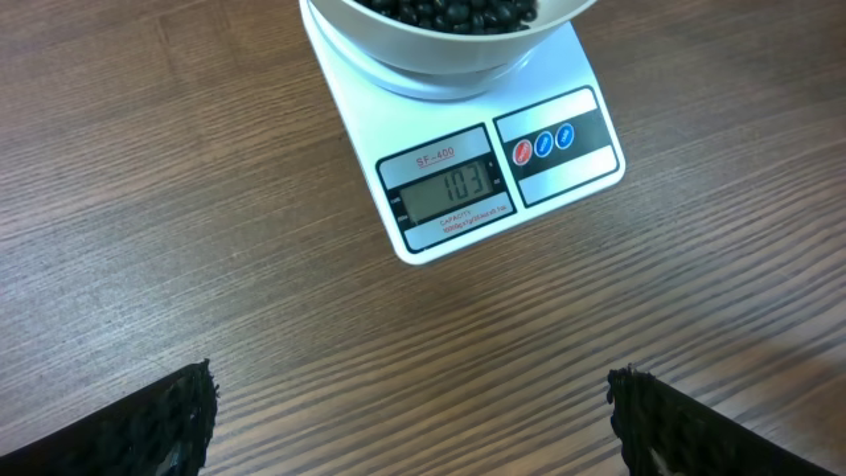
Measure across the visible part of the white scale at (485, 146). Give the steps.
Real size ≈ 15.0 cm
Opposite edges: (350, 136), (580, 45)
Apparent size = √((580 - 350)² + (136 - 45)²) = 247 px
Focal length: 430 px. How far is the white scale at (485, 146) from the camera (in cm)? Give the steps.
Distance = focal length × real size / apparent size = 430 × 15.0 / 247 = 26.1 cm
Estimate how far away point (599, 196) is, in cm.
27.5
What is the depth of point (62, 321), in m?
0.225
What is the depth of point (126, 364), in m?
0.227
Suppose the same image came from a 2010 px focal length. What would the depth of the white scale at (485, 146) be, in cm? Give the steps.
Distance = focal length × real size / apparent size = 2010 × 15.0 / 247 = 122.1 cm
